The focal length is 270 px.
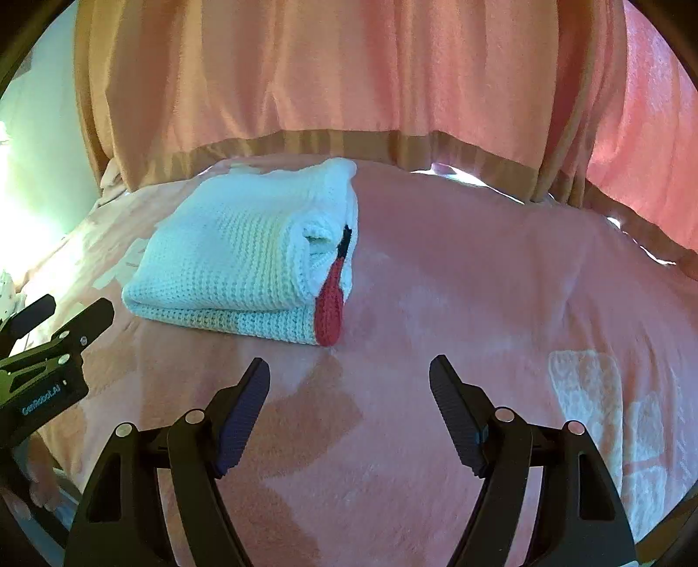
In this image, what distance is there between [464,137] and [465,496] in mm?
500

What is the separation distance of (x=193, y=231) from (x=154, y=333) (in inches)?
4.43

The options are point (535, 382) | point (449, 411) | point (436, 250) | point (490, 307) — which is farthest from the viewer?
point (436, 250)

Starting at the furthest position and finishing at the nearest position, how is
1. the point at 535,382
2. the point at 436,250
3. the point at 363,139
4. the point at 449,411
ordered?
the point at 363,139 > the point at 436,250 > the point at 535,382 > the point at 449,411

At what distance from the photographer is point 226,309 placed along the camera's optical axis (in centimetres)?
19.9

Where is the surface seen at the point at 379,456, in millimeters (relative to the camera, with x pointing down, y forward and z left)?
(108, 157, -21)

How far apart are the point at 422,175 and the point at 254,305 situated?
0.391 m

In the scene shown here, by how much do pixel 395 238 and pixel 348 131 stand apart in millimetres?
291

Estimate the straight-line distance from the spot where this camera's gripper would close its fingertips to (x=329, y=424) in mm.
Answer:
70

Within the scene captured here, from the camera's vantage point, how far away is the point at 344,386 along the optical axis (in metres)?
0.192

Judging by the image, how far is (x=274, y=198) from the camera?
0.719 feet

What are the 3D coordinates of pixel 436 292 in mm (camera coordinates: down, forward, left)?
(-3, 253, -85)

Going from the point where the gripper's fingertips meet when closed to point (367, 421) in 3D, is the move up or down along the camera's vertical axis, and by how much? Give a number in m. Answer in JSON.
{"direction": "down", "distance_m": 0.051}

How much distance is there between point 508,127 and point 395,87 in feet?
0.674

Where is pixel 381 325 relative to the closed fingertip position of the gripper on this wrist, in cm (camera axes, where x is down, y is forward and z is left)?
(-1.1, 9.9, -2.6)

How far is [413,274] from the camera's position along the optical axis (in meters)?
0.269

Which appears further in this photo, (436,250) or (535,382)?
(436,250)

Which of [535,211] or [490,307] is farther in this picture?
[535,211]

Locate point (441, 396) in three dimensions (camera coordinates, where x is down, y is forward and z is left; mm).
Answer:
(40, 98, -37)

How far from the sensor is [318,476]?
0.148m

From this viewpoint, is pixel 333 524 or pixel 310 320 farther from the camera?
pixel 310 320

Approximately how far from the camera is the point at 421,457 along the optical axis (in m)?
0.154

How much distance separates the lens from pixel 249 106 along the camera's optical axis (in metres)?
0.406

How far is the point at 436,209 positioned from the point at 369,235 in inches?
4.76

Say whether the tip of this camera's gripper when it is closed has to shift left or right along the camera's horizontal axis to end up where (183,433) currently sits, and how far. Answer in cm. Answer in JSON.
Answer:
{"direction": "left", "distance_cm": 5.2}

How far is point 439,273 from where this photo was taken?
0.271m

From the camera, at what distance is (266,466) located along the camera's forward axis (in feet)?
0.495
